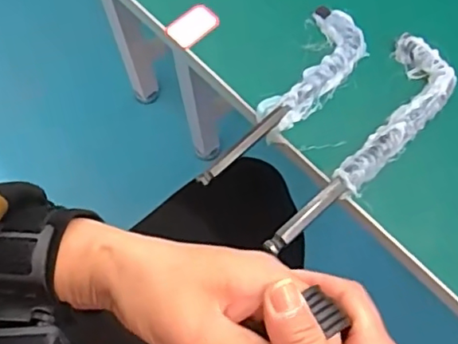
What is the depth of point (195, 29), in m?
0.42
